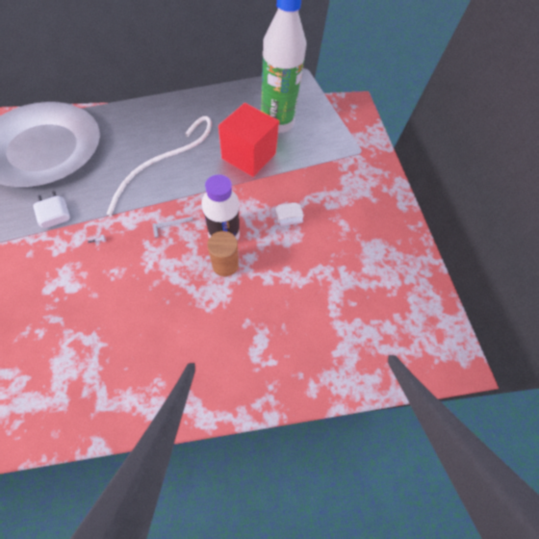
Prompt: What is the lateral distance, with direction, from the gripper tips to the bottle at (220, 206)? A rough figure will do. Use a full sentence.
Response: Centering the tool tip on the bottle at (220, 206) calls for a sideways translation of 7 cm left.

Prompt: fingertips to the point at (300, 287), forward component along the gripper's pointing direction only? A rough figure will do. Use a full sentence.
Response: The gripper's remaining advance to be level with the point at (300, 287) is 24 cm.

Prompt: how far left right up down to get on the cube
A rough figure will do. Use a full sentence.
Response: For a straight-on approach to the cube, shift the end effector 4 cm left and 14 cm up.

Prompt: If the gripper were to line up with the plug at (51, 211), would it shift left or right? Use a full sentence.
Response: In this image, the plug at (51, 211) sits on the gripper's left.

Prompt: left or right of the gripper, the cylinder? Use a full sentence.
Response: Compared with the jaws, the cylinder is off to the left.

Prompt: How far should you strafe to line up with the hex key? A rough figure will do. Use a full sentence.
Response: Centering the tool tip on the hex key calls for a sideways translation of 15 cm left.

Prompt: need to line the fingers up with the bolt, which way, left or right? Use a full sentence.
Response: In this image, the bolt sits on the gripper's left.

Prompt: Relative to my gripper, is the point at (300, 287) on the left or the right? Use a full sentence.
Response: Relative to the end effector, the point at (300, 287) falls on the right.

